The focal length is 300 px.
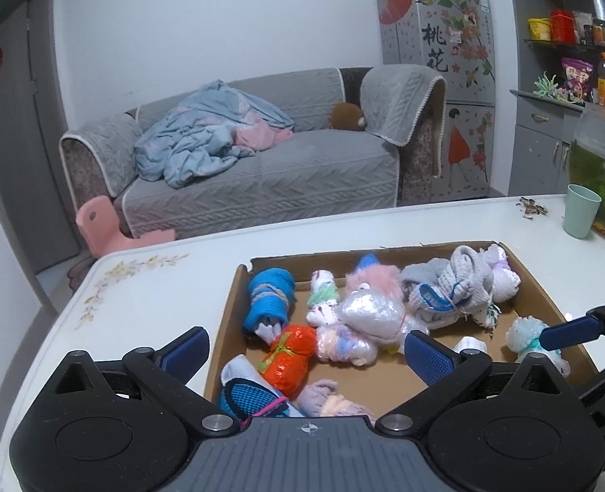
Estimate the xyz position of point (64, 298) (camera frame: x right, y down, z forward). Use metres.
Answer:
(-1.306, 0.266, 1.267)

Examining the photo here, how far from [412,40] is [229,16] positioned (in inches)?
39.66

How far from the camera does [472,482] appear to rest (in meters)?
0.033

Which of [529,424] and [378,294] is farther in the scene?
[378,294]

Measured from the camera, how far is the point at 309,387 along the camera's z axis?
8.48 inches

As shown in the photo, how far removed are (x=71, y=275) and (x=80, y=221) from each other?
3.169 feet

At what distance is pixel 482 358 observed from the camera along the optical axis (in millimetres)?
86

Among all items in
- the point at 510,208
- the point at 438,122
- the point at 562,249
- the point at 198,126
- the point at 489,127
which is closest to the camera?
the point at 562,249

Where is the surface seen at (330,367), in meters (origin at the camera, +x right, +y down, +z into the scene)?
(0.026, 0.112, 0.263)

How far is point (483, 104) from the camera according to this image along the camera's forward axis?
1.302 meters

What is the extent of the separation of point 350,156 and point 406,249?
90.8 centimetres

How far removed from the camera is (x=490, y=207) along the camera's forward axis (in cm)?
51.4

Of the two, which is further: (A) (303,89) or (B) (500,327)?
(A) (303,89)

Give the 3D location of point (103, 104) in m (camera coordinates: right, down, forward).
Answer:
(-1.222, -0.889, 1.425)

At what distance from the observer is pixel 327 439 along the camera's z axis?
0.050 m

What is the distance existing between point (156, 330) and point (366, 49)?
6.066 ft

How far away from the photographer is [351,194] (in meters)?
1.214

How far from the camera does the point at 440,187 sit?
1503mm

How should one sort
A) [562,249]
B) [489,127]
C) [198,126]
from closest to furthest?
[562,249], [198,126], [489,127]

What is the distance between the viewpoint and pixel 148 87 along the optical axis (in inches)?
56.93

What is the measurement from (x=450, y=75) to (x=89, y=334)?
1666mm

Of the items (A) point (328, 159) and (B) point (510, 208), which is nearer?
(B) point (510, 208)

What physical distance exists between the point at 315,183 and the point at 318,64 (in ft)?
2.930
